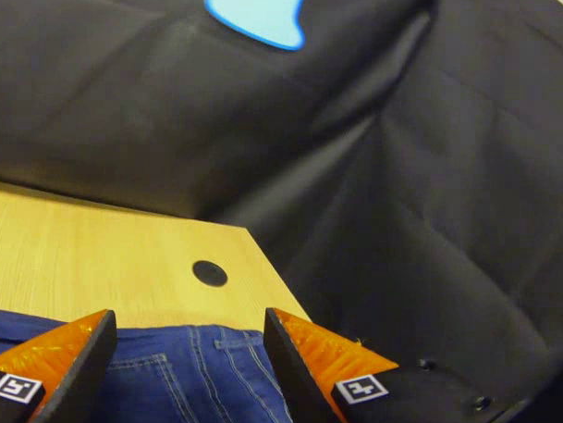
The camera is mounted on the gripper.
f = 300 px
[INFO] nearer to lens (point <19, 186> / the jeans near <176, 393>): The jeans near <176, 393>.
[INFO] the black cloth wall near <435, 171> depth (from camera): 0.63 m.
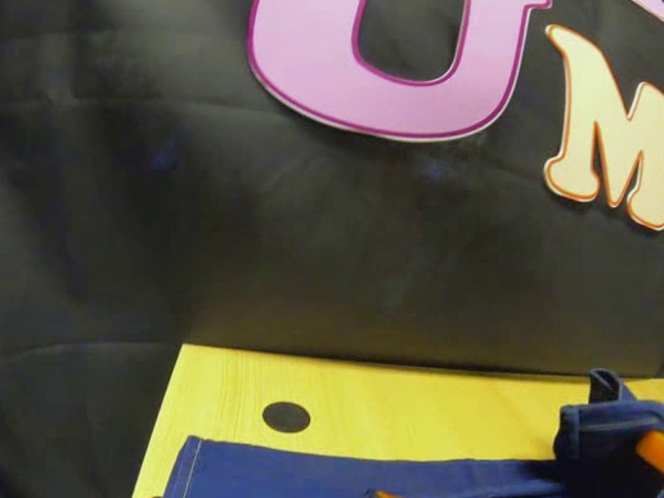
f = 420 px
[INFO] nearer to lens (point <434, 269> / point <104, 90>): Point <104, 90>.
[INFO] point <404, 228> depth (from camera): 0.47 m.
